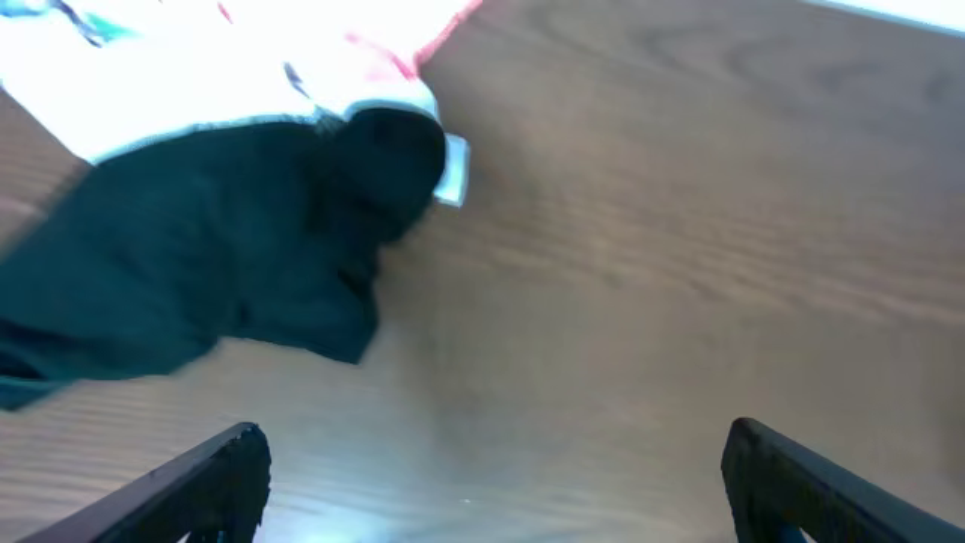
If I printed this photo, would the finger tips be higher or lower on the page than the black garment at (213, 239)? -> lower
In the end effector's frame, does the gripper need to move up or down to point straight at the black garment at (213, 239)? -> down
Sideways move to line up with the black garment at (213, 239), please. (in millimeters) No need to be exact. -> 169 mm to the left
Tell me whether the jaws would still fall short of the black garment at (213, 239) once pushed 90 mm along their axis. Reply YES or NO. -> YES
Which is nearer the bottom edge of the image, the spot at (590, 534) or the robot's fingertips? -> the spot at (590, 534)
